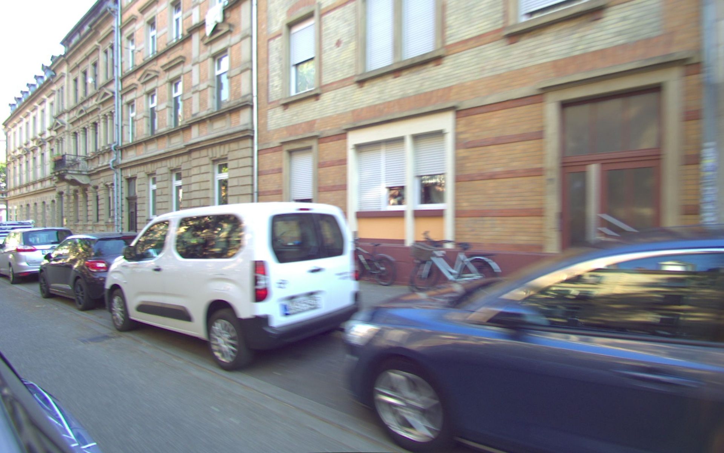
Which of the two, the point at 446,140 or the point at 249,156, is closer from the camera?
the point at 446,140

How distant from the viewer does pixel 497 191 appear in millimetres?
7425

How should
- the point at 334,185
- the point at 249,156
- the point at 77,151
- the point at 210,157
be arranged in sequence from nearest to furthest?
1. the point at 334,185
2. the point at 249,156
3. the point at 210,157
4. the point at 77,151

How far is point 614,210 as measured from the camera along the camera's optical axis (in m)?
6.40

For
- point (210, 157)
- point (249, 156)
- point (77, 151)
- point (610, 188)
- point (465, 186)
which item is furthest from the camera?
point (77, 151)

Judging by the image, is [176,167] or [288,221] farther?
[176,167]

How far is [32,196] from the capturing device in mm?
32624

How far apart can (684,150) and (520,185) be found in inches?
93.6

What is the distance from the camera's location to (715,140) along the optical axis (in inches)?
211

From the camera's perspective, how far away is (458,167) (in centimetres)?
795

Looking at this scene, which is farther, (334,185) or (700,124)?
(334,185)

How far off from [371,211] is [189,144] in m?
8.95

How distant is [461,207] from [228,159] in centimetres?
863

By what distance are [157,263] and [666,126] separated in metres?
7.76

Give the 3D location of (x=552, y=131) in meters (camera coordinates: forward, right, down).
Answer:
(6.76, 3.53, -1.64)

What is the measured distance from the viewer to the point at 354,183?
32.0 feet

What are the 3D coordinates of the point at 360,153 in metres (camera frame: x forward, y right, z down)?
(9.76, 0.11, -1.79)

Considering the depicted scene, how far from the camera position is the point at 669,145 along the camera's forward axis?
5870 mm

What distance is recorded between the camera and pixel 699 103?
559 centimetres

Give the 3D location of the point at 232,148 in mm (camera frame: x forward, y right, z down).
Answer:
(12929, -4260, -2546)

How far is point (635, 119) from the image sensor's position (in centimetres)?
622

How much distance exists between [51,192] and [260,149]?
26195 millimetres

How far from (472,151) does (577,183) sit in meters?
2.01
